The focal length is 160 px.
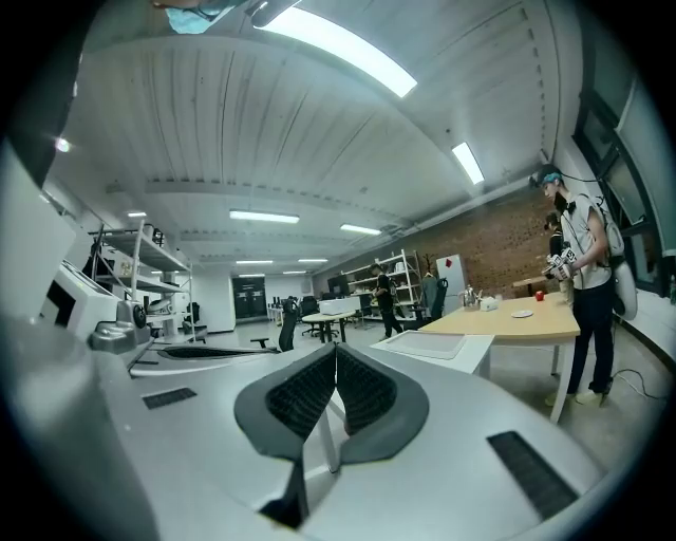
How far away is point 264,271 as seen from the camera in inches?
245.39

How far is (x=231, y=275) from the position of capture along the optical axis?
248.76 inches

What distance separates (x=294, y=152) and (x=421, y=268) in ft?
13.323

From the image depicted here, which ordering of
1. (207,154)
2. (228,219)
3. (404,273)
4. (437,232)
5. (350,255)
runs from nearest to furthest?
(207,154)
(228,219)
(437,232)
(404,273)
(350,255)

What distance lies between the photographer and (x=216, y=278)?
5.692 m

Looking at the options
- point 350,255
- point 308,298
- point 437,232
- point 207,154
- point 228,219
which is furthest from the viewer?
point 350,255

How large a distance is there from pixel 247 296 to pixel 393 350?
7197mm

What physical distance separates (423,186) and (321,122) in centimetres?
230.5

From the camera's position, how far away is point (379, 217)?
3.663 metres

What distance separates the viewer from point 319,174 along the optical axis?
2224mm

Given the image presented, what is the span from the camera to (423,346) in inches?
28.38

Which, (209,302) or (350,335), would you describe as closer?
(350,335)

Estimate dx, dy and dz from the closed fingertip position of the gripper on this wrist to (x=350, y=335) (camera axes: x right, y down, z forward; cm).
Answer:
(33.3, 170.4, 375.8)

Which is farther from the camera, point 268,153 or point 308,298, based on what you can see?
point 308,298

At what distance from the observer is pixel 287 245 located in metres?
5.179

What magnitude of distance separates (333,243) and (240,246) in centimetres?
293.5

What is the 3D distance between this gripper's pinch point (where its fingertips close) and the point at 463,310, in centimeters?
177.5

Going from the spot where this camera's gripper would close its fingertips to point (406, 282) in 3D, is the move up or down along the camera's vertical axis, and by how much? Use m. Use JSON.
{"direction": "down", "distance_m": 0.420}

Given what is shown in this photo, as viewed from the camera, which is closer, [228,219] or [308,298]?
[228,219]

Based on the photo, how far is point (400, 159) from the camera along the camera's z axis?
2.015m

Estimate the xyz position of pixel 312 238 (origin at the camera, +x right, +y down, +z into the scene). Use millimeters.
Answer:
(-761, -852, 4753)

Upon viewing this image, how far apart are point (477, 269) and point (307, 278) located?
6.089 metres

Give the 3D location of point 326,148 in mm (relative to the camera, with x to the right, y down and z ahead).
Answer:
(-130, -1484, 1742)

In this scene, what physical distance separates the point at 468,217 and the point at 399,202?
172.3cm

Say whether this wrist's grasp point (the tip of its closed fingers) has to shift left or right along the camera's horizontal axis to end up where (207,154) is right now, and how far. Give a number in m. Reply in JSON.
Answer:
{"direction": "left", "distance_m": 1.563}

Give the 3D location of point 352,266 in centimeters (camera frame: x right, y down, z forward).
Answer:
(62.8, 1.6, 667.3)

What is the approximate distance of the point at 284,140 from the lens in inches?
59.38
